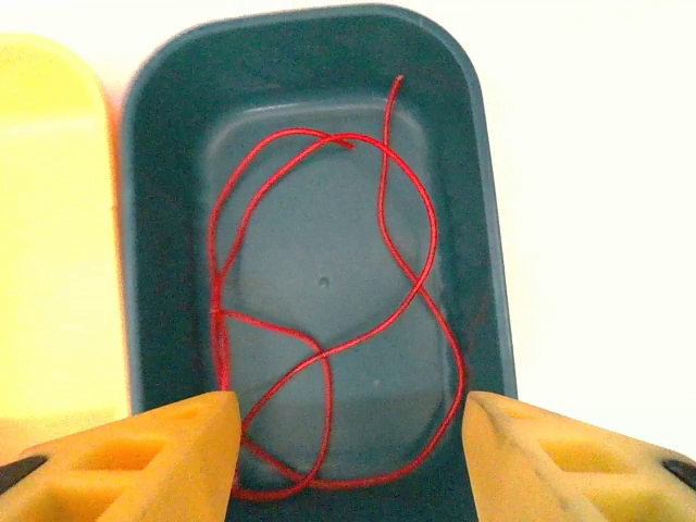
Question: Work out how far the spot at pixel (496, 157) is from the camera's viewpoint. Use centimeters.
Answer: ~25.0cm

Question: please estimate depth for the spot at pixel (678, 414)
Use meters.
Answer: ~0.234m

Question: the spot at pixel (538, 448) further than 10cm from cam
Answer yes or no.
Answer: no

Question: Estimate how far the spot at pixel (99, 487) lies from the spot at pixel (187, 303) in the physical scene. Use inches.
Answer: ~7.1in

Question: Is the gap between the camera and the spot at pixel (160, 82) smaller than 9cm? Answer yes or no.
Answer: no

